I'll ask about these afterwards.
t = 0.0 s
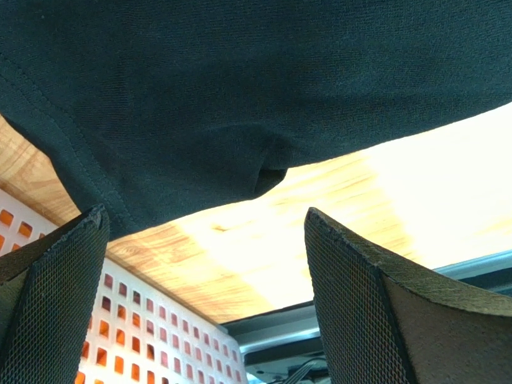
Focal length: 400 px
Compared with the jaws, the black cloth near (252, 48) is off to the right.
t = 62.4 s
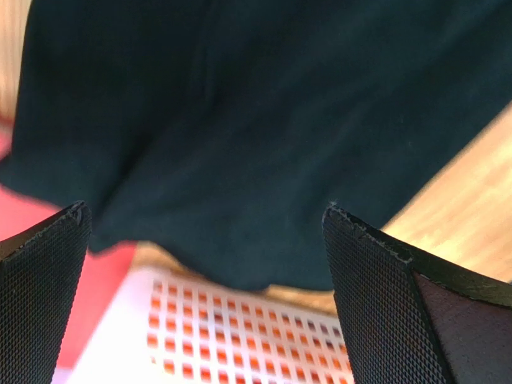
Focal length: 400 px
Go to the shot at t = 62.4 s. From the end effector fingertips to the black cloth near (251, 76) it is 6.9 cm.
